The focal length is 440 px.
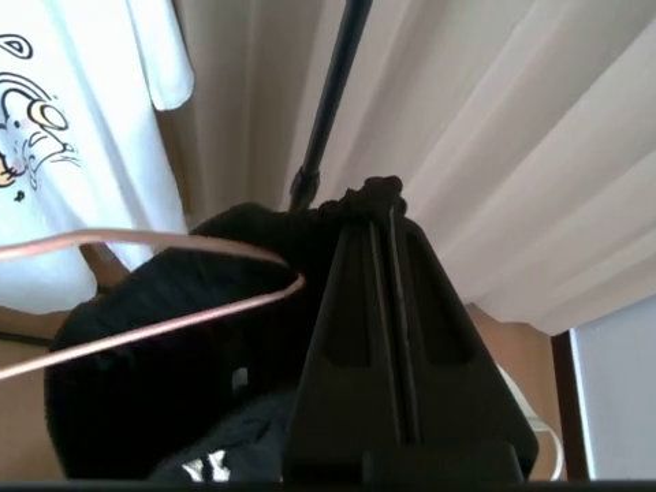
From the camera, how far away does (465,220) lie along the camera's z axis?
90.7 cm

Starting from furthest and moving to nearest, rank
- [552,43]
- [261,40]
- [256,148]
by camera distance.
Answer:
[256,148] > [261,40] > [552,43]

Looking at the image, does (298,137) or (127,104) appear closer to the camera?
(127,104)

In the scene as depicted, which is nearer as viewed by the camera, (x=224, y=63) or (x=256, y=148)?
(x=224, y=63)

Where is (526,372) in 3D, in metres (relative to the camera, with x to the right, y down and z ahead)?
(0.644, 0.409, 1.402)

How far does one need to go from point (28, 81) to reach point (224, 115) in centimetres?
31.0

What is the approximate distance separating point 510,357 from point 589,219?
0.675 meters

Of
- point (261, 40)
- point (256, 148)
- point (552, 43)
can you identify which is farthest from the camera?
point (256, 148)

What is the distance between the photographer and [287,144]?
0.775 metres

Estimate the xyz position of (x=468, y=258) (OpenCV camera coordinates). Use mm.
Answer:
(349, 32, 1088)

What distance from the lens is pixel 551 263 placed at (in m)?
1.085

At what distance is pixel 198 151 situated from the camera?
2.567 ft

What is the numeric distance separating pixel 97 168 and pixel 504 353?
127.8 cm

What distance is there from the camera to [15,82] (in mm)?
528

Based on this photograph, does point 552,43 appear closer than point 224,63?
Yes

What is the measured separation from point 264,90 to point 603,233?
2.491 feet

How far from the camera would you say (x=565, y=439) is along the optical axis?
4.277 feet

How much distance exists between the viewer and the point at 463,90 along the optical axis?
0.622 metres

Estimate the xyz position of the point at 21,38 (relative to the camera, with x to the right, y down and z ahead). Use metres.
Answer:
(-0.320, -0.217, 0.472)

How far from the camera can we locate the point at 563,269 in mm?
1111

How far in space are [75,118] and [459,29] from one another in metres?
0.508

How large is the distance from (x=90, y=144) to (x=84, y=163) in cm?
5.4

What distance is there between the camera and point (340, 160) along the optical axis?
0.906 m
